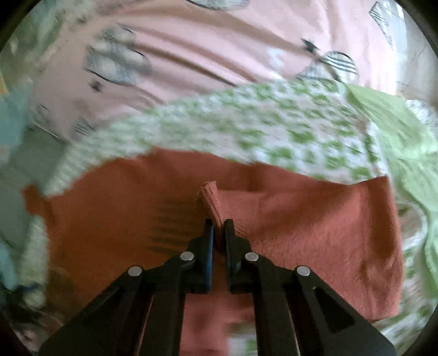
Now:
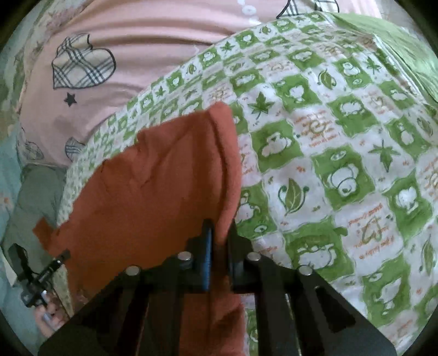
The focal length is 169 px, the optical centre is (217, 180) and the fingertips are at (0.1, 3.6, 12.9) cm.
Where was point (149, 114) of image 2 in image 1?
[161, 130]
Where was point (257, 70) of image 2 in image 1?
[260, 132]
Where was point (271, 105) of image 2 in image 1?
[260, 167]
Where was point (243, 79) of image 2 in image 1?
[247, 138]
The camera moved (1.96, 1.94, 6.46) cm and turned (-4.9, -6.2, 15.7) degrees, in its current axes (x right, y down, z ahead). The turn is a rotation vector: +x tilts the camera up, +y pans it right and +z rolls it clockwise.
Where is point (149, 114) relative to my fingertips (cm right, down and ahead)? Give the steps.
Match in image 1: (161, 130)
Lens distortion: too large to triangulate
Depth ≈ 28.6 cm
Right of the camera ≈ -13.0 cm
Down from the camera ≈ -12.6 cm
From the fingertips = (right, down, depth) - fingertips = (-13.0, -12.6, 28.6) - (0.1, 3.6, 12.9) = (-13.1, -16.2, 15.7) cm
If I closed now, would that point be between the fingertips? no
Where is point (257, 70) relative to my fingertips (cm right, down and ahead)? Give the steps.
Match in image 1: (260, 132)
Lens distortion: too large to triangulate
Depth ≈ 16.7 cm
Right of the camera ≈ 4.8 cm
Down from the camera ≈ -13.2 cm
From the fingertips = (right, down, depth) - fingertips = (4.8, -13.2, 16.7) - (0.1, 3.6, 12.9) = (4.7, -16.8, 3.8) cm
If I closed now, would that point be between the fingertips? no
